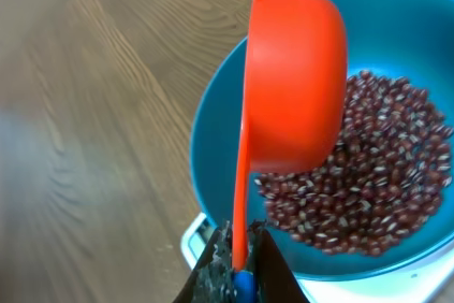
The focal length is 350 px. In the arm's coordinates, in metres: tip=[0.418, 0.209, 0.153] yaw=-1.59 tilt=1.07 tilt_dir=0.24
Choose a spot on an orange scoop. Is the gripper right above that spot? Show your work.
Orange scoop: at (294, 69)
Spot straight below the gripper: (313, 280)
Gap right in the image ≈ 0.020 m (measured parallel to the ground, though from here the point appears left of the landing spot)
Gap up in the image ≈ 0.043 m
Image right, in the arm's axes = (cos(yaw), sin(yaw)) = (cos(-1.59), sin(-1.59)) = (-0.019, -1.000)
Image up, in the arm's axes = (-sin(yaw), cos(yaw)) = (1.000, -0.019)
Move = gap right · image right + gap up · image up = 0.020 · (-0.019, -1.000) + 0.043 · (1.000, -0.019) = (0.043, -0.021) m
Goal = tip + move = (0.418, 0.209) + (0.043, -0.021) = (0.461, 0.188) m
Distance to move = √(0.043² + (-0.021)²) = 0.048 m
Lined up (within 0.02 m)? 0.048 ≥ 0.02, so no
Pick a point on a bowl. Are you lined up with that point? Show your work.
Bowl: at (423, 38)
Spot straight below the gripper: (313, 280)
Gap right in the image ≈ 0.073 m
Gap up in the image ≈ 0.129 m
Image right, in the arm's axes = (cos(yaw), sin(yaw)) = (cos(-1.59), sin(-1.59)) = (-0.019, -1.000)
Image up, in the arm's axes = (-sin(yaw), cos(yaw)) = (1.000, -0.019)
Move = gap right · image right + gap up · image up = 0.073 · (-0.019, -1.000) + 0.129 · (1.000, -0.019) = (0.128, -0.075) m
Goal = tip + move = (0.418, 0.209) + (0.128, -0.075) = (0.546, 0.134) m
Distance to move = √(0.128² + (-0.075)²) = 0.148 m
Lined up (within 0.02 m)? 0.148 ≥ 0.02, so no
